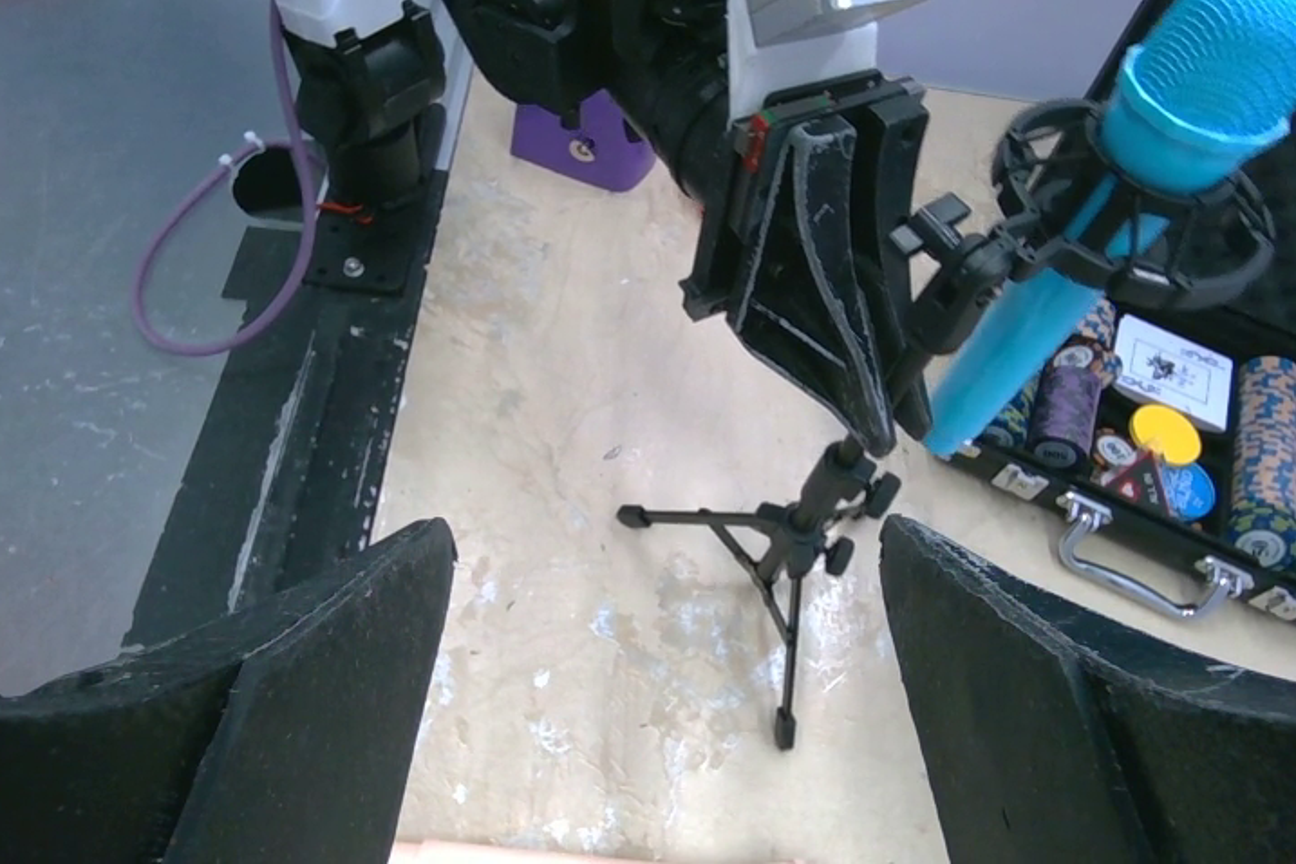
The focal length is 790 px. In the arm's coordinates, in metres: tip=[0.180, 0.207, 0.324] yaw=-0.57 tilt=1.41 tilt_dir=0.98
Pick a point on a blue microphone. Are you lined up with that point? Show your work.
Blue microphone: pixel (1217, 76)
Spot straight below the gripper: (578, 824)
Error right in the image ≈ 0.153 m
Error up in the image ≈ 0.145 m
Image right, in the arm's axes = (cos(yaw), sin(yaw)) = (cos(-0.57), sin(-0.57)) = (0.842, -0.540)
Image up, in the arm's axes = (-sin(yaw), cos(yaw)) = (0.540, 0.842)
Move = error right × image right + error up × image up = 0.153 × (0.842, -0.540) + 0.145 × (0.540, 0.842) = (0.207, 0.039) m
New position = tip + move = (0.180, 0.207) + (0.207, 0.039) = (0.387, 0.246) m
Length of the move = √(0.207² + 0.039²) = 0.211 m
Lined up (within 0.02 m)? 0.211 ≥ 0.02, so no
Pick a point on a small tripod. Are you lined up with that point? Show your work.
Small tripod: pixel (839, 483)
Spot straight below the gripper: (578, 824)
Error right in the image ≈ 0.099 m
Error up in the image ≈ 0.117 m
Image right, in the arm's axes = (cos(yaw), sin(yaw)) = (cos(-0.57), sin(-0.57)) = (0.842, -0.540)
Image up, in the arm's axes = (-sin(yaw), cos(yaw)) = (0.540, 0.842)
Move = error right × image right + error up × image up = 0.099 × (0.842, -0.540) + 0.117 × (0.540, 0.842) = (0.147, 0.045) m
New position = tip + move = (0.180, 0.207) + (0.147, 0.045) = (0.327, 0.252) m
Length of the move = √(0.147² + 0.045²) = 0.154 m
Lined up (within 0.02 m)? 0.154 ≥ 0.02, so no
